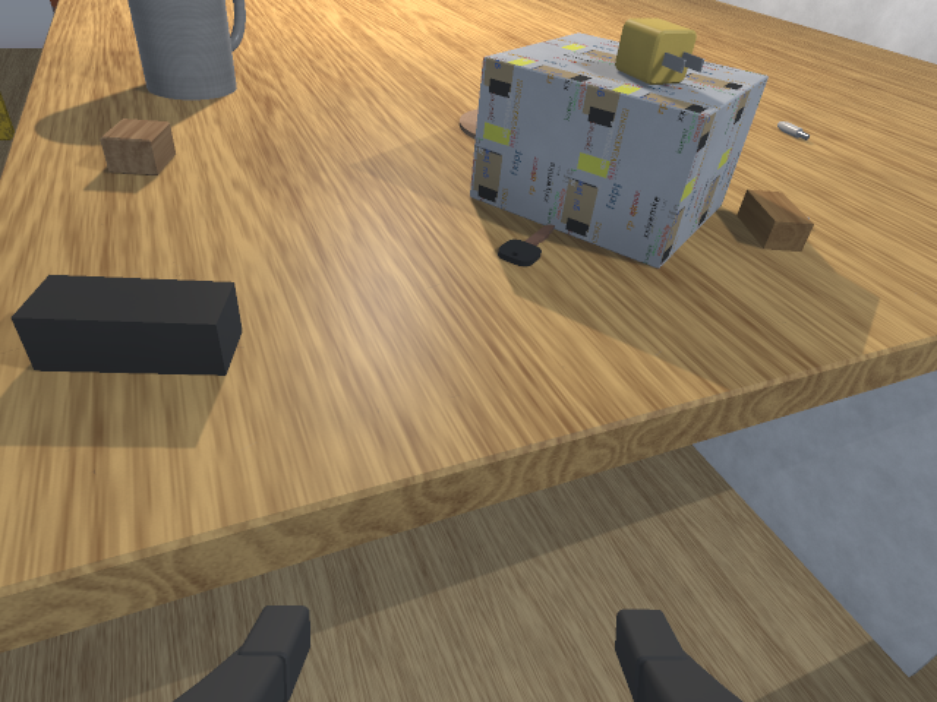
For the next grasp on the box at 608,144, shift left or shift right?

right

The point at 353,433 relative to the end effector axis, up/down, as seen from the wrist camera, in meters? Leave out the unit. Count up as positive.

0.010

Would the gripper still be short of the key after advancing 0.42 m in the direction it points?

no

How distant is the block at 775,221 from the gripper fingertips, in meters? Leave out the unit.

0.337

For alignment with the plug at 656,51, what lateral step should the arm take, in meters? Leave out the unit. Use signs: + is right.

0.100

